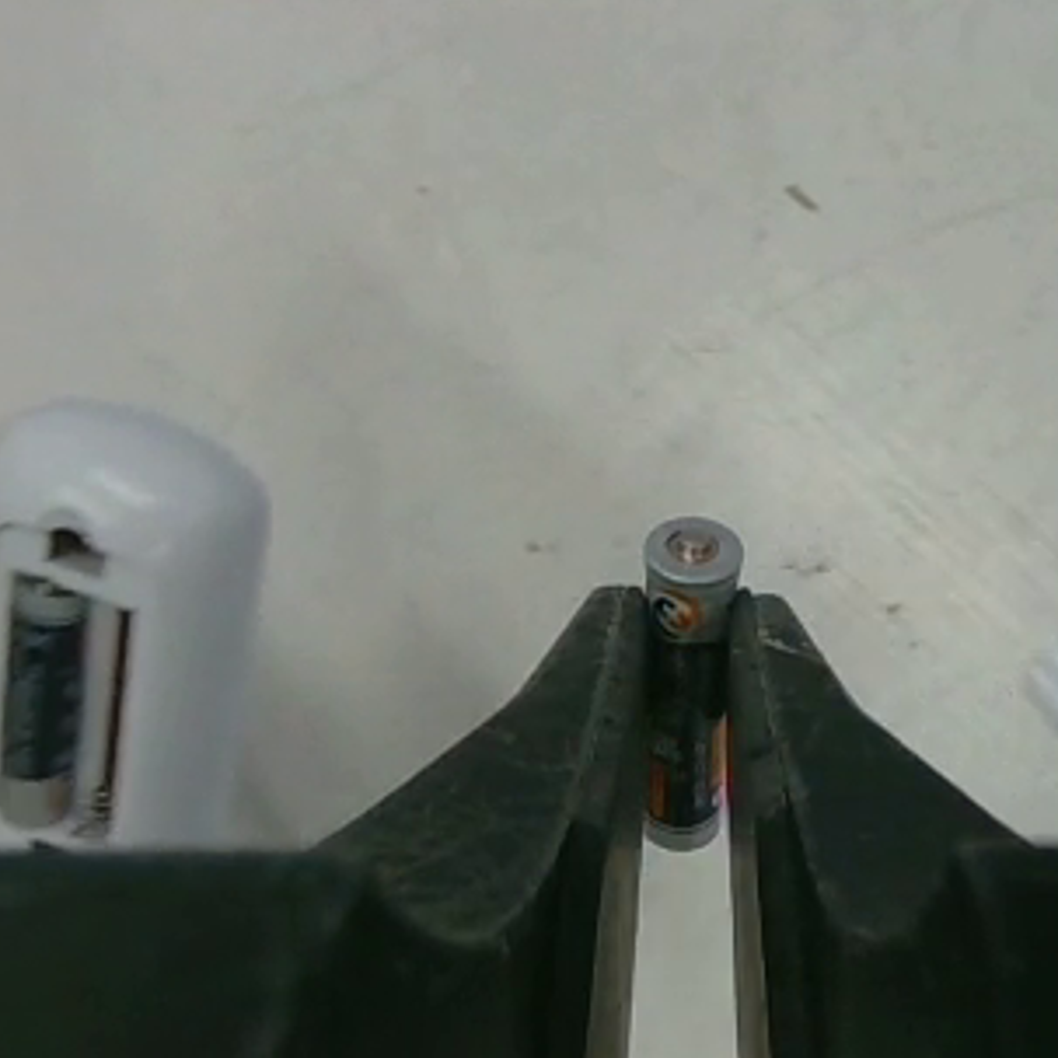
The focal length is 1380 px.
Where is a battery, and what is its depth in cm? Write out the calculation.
Location: (693, 560)
Edge pixels: (693, 518), (693, 846)
Span in the image = 846 - 518 = 328 px
True span ≈ 3.7 cm
Distance from the camera = focal length × true span / span in the image = 1380 × 3.7 / 328 = 15.6 cm
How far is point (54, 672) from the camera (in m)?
0.212
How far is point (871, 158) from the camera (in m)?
0.415
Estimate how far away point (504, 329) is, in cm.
42.6
